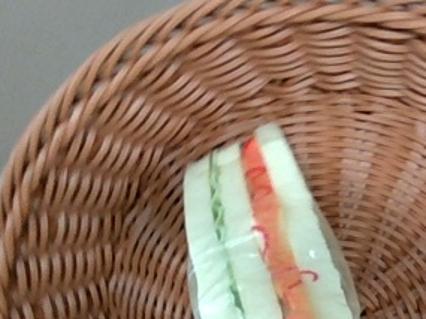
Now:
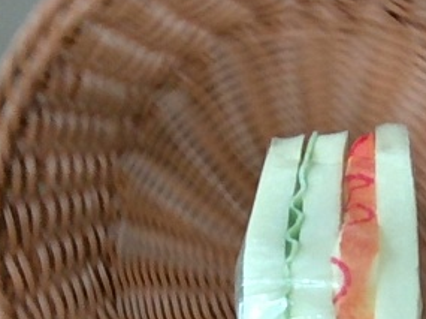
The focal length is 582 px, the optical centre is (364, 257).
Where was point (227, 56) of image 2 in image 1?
[185, 164]
